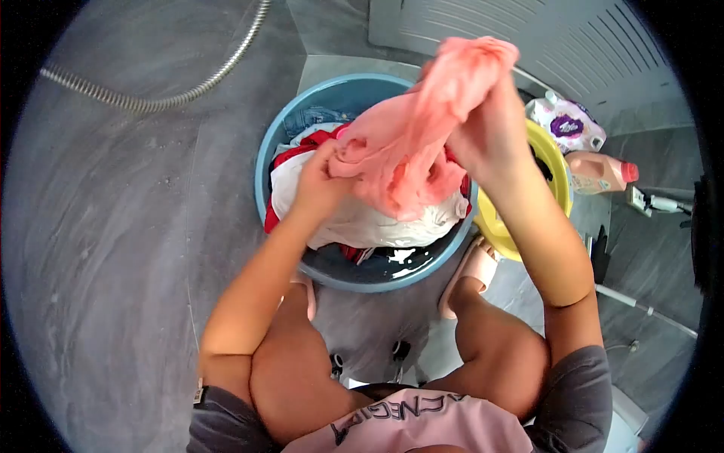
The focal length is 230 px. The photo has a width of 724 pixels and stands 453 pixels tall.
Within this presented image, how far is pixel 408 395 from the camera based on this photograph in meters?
0.247

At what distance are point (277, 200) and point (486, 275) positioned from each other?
0.562 metres

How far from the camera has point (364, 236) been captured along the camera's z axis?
45.0cm

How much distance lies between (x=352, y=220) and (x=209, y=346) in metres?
0.322

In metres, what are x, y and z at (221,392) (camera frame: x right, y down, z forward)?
(-0.147, 0.171, 0.179)

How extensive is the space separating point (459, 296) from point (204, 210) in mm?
608

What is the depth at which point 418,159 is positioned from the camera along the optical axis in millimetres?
216

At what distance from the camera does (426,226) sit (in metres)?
0.428

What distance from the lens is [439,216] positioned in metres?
0.429

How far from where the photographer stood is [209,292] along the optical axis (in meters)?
0.330

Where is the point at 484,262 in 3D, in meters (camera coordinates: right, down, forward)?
(0.354, 0.072, 0.570)

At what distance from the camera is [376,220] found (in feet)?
1.417

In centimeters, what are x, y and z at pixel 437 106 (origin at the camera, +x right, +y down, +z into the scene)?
(5.0, -8.0, 12.2)

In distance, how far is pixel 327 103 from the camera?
1.389ft

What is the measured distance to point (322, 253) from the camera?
474 millimetres
